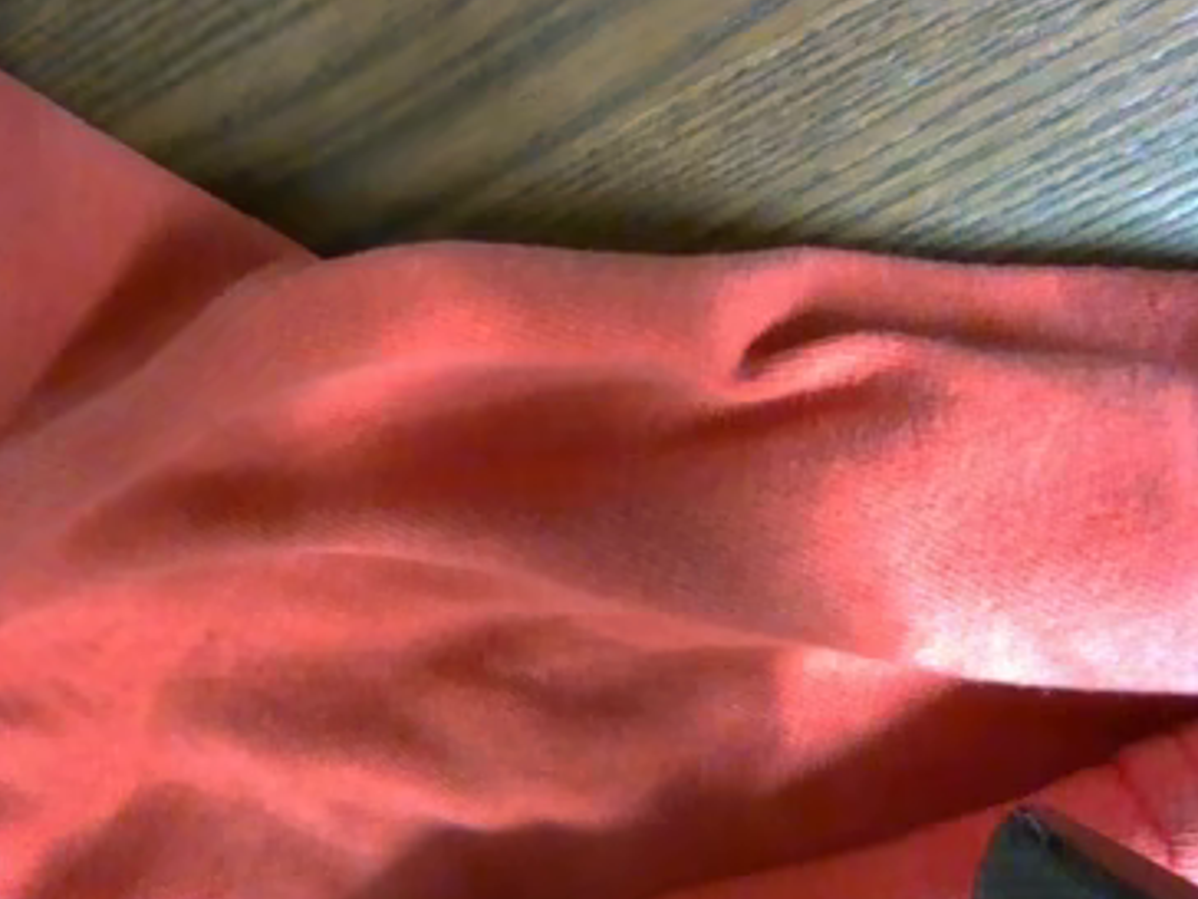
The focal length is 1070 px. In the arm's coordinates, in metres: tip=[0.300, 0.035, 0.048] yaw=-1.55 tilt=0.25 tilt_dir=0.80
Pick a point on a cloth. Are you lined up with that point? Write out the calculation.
Cloth: pixel (492, 617)
Going straight down, the gripper lands at: (549, 614)
Gap right in the picture ~ -0.008 m
Gap up in the picture ~ -0.002 m
Picture right, in the arm's axes = (cos(yaw), sin(yaw)) = (cos(-1.55), sin(-1.55)) = (0.021, -1.000)
Picture up, in the arm's axes = (-sin(yaw), cos(yaw)) = (1.000, 0.021)
Move = gap right * picture right + gap up * picture up = -0.008 * (0.021, -1.000) + (-0.002) * (1.000, 0.021) = (-0.002, 0.008) m
Goal = tip + move = (0.300, 0.035) + (-0.002, 0.008) = (0.298, 0.043) m
Distance to move = sqrt((-0.002)**2 + 0.008**2) = 0.008 m
Lined up (within 0.02 m)? 0.008 < 0.02, so yes
